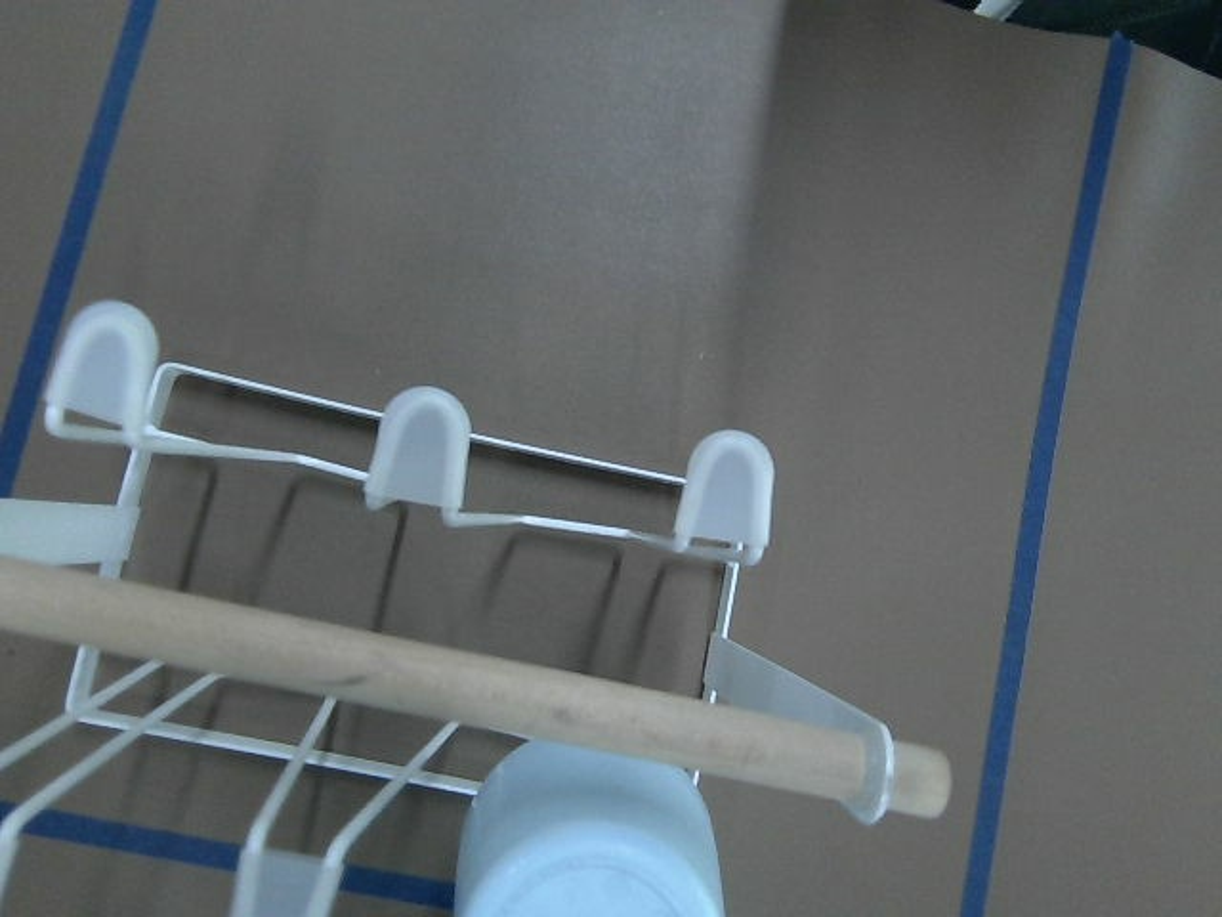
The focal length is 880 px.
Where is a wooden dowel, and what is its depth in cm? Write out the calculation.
Pixel: (249, 644)
Endpoints: (422, 715), (436, 645)
Span in pixels = √((436 − 422)² + (715 − 645)²) = 71 px
Physical span ≈ 1.3 cm
Distance = focal length × physical span ÷ span in pixels = 880 × 1.3 ÷ 71 = 16.1 cm
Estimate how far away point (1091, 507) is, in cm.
37.0
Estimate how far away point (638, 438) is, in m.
0.353
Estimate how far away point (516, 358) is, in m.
0.352
